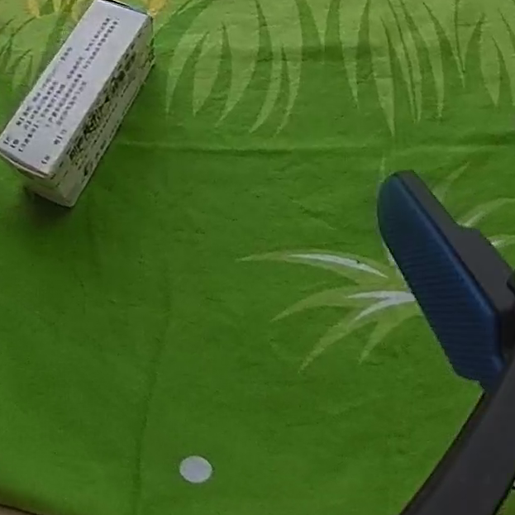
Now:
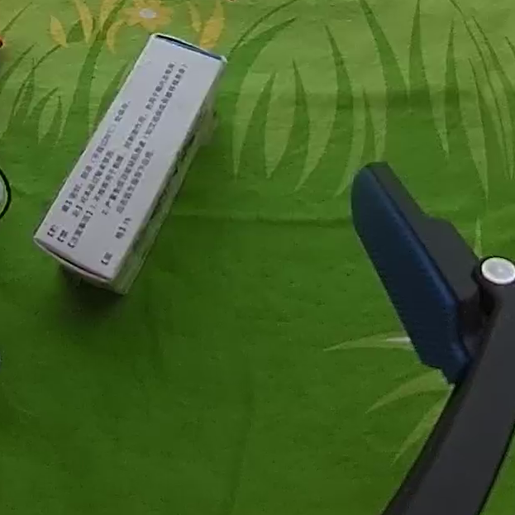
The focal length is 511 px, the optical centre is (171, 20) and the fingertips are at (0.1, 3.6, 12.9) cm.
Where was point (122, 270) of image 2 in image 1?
[59, 171]
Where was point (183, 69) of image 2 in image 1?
[116, 22]
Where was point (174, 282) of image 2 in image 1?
[111, 198]
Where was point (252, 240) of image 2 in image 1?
[177, 166]
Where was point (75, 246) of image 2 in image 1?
[24, 151]
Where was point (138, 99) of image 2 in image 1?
[80, 44]
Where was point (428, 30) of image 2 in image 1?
out of view
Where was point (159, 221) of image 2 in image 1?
[99, 146]
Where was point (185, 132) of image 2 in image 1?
[113, 67]
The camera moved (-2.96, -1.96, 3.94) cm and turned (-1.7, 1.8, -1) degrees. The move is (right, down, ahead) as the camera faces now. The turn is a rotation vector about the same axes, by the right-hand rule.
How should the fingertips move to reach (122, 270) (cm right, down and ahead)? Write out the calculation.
In image 1: (59, 171)
Lens distortion: too large to triangulate
Estimated depth ≈ 11.8 cm
Right of the camera ≈ -1.2 cm
Down from the camera ≈ 6.4 cm
From the fingertips = (right, down, depth) - fingertips = (-1.2, 6.4, 11.8) - (0.1, 3.6, 12.9) = (-1.3, 2.8, -1.1) cm
Would the fingertips close on that exact spot? no
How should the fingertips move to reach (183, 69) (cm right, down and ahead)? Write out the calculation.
In image 1: (116, 22)
Lens distortion: small
Without the rotation = (116, 22) rotated by (1.7, -1.8, 1) degrees = (100, 6)
Parallax in x = 100 - 183 = -83 px
Pixels from centre = 100 - 171 = -71 px
Depth = (focal length × move right - pixels from centre × move ahead) / parallax = (511 × (-2.96) - (-71) × 3.94) / (-83) = (-1512.56 - (-279.74)) / (-83) = -1232.82 / (-83) = 14.9 cm
Right of the camera = (x - centre x) × depth / focal length = (183 - 171) × 14.9 / 511 = 0.3 cm
Down from the camera = (y - centre y) × depth / focal length = (69 - 20) × 14.9 / 511 = 1.4 cm
From the fingertips = (right, down, depth) - fingertips = (0.3, 1.4, 14.9) - (0.1, 3.6, 12.9) = (0.2, -2.2, 2.0) cm
Would the fingertips close on that exact spot? no
